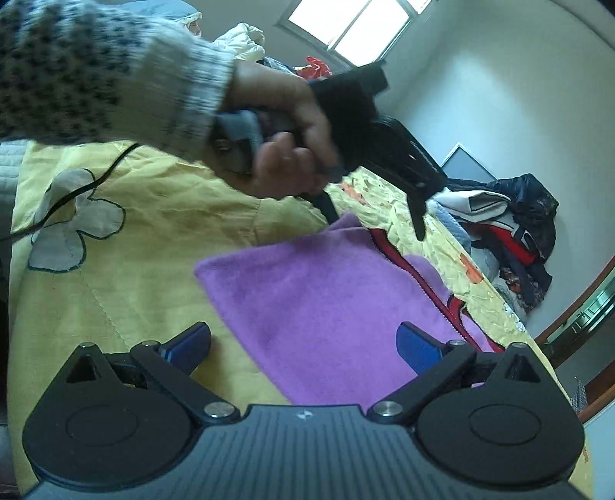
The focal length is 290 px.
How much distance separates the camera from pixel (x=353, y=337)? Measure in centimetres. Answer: 20.5
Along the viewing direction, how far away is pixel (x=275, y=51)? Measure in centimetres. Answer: 178.8
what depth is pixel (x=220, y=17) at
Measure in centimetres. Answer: 139.3
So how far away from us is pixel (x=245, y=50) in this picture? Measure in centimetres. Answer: 57.8
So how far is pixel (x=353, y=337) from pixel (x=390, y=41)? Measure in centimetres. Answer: 296.9
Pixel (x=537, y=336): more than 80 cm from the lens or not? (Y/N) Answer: Y
